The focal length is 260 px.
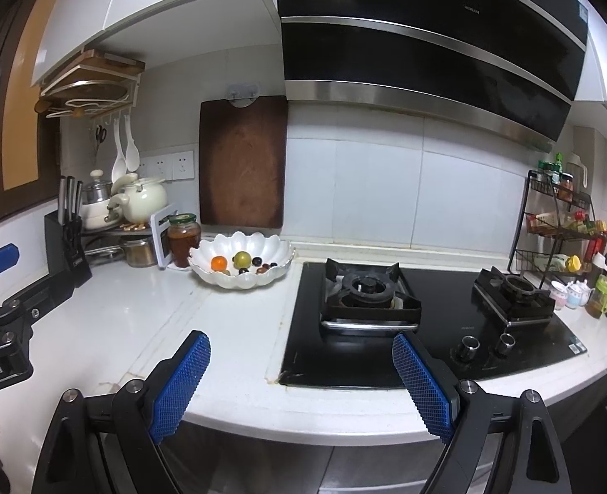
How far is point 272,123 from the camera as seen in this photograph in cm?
65.4

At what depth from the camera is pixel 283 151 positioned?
2.230 feet

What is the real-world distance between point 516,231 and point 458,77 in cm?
59.8

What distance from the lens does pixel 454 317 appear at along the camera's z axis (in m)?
0.50

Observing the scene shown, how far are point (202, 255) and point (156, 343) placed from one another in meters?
0.32

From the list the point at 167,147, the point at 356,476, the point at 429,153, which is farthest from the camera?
the point at 167,147

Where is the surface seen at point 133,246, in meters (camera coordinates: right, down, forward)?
(-0.511, -0.007, 0.648)

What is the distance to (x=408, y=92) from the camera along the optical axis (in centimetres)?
50.9

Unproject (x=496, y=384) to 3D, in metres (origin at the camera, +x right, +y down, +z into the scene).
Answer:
(0.344, 0.239, 0.308)

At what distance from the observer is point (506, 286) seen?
52.4cm

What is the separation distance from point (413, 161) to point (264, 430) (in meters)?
0.75

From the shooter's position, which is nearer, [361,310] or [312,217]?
[361,310]

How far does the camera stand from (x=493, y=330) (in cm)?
44.1

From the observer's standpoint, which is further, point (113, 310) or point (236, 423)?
point (113, 310)

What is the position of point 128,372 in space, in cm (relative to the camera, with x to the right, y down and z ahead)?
(-30.0, 20.9, 32.3)

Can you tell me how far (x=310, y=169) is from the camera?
72.2 cm

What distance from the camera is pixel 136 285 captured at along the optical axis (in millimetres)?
588

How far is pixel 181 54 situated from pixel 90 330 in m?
0.83

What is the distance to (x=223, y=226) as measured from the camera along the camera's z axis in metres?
0.81

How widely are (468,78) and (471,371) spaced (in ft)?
2.20

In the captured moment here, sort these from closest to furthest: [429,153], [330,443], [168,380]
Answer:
1. [168,380]
2. [330,443]
3. [429,153]

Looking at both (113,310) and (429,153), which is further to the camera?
(429,153)
